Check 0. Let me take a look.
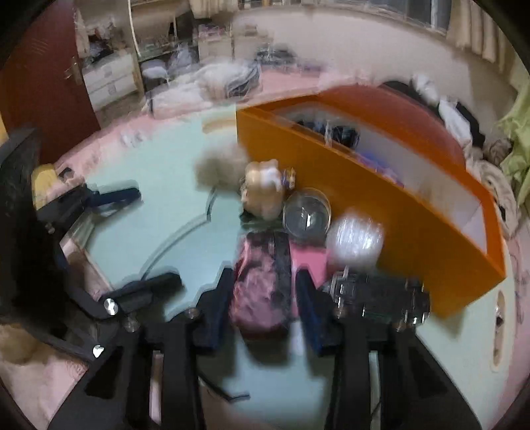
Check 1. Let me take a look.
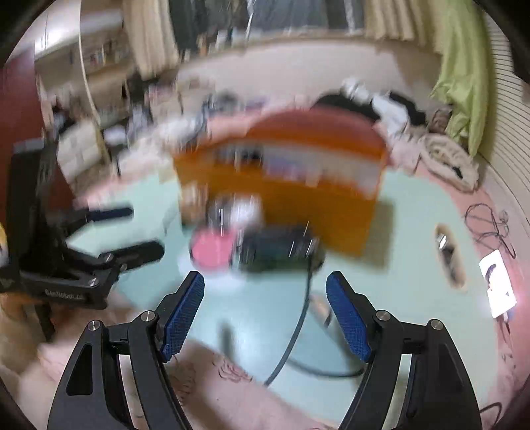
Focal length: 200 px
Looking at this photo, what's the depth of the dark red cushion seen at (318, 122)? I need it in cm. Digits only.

36.4

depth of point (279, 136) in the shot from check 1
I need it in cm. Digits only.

27.7

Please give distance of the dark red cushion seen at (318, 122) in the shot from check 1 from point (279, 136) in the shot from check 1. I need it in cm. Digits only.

14.2

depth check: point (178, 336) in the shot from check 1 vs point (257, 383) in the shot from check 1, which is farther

point (257, 383) in the shot from check 1

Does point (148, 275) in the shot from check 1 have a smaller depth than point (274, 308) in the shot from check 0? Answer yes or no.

no

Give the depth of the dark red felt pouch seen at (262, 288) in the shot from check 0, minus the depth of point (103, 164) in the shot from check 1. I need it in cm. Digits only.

-142.0

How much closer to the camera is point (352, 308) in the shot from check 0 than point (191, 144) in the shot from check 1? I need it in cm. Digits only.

81.2

